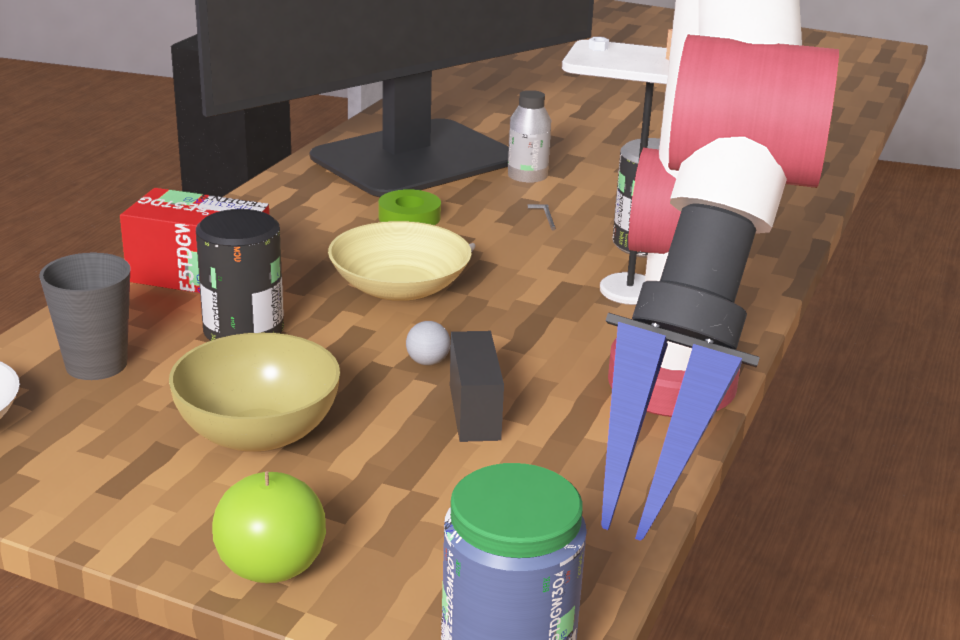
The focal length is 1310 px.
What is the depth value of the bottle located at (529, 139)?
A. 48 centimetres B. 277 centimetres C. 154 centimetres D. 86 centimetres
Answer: C. 154 centimetres
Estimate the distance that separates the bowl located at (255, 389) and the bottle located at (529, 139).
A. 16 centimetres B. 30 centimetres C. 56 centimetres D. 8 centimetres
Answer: C. 56 centimetres
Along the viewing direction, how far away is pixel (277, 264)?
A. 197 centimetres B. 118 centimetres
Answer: B. 118 centimetres
